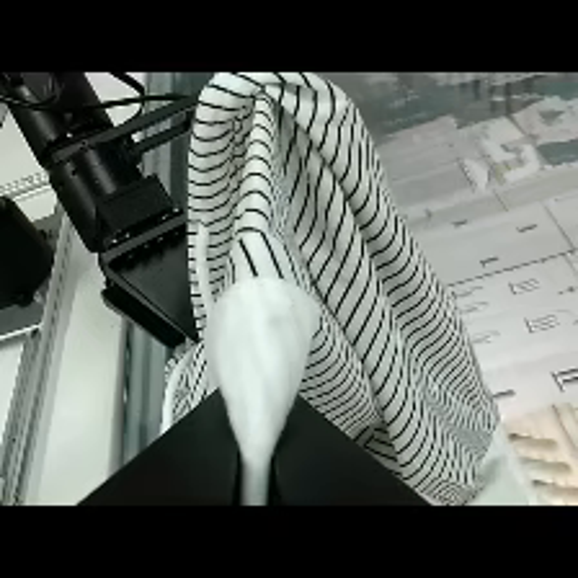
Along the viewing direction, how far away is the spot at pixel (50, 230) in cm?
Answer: 71.6 cm
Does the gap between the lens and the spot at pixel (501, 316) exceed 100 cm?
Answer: no
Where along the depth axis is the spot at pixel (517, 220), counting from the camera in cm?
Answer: 49.2 cm
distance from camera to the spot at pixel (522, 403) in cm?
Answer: 39.2 cm
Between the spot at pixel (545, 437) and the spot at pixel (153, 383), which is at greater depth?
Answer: the spot at pixel (153, 383)
